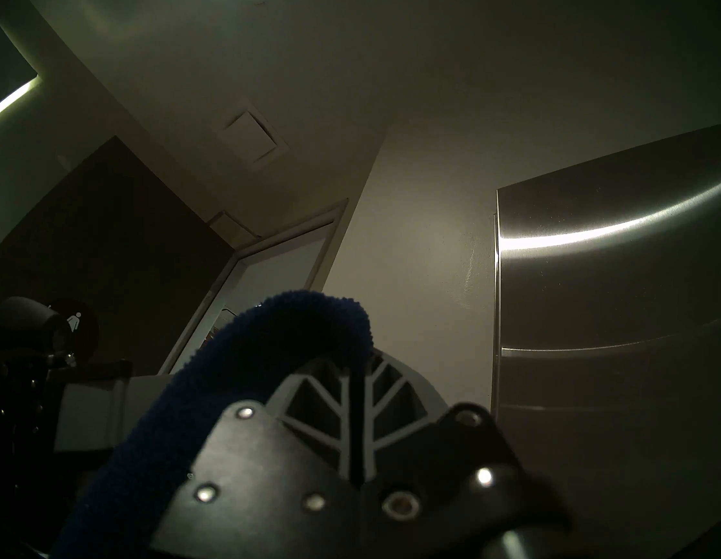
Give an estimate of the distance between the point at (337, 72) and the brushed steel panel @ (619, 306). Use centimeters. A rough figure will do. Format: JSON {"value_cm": 137}
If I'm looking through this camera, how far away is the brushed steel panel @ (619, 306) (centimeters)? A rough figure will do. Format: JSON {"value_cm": 19}
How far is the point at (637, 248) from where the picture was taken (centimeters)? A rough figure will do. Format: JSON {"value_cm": 20}
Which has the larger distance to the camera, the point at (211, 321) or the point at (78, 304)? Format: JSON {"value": "point at (211, 321)"}
